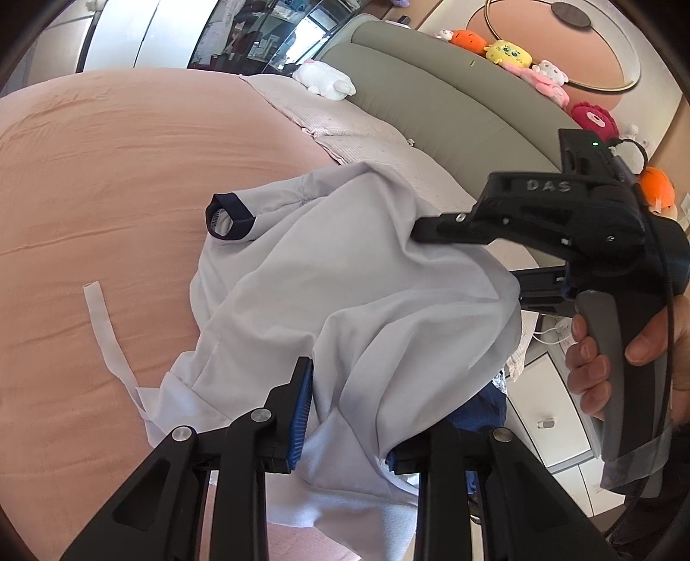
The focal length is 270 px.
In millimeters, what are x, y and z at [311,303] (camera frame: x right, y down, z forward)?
(-18, 4, 155)

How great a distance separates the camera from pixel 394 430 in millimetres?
77

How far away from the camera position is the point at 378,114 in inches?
34.28

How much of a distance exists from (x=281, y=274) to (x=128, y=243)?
185 mm

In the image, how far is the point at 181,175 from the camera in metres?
0.29

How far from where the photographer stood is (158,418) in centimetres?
13.2

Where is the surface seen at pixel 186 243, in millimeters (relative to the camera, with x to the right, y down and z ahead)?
(-160, -55, 238)

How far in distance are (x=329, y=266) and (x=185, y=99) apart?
705 millimetres

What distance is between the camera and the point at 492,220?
11.3cm

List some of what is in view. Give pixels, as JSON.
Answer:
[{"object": "white shirt", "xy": [345, 294]}]

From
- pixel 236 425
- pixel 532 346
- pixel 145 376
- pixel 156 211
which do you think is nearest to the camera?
pixel 236 425

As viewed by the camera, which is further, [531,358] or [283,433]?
[531,358]

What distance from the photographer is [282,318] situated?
0.498ft

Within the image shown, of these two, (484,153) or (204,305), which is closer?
(204,305)

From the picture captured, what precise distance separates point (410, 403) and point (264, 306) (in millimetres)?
105

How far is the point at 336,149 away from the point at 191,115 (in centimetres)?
36.3

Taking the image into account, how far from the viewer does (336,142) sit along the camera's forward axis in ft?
1.97

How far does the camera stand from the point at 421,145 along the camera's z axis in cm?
79.9
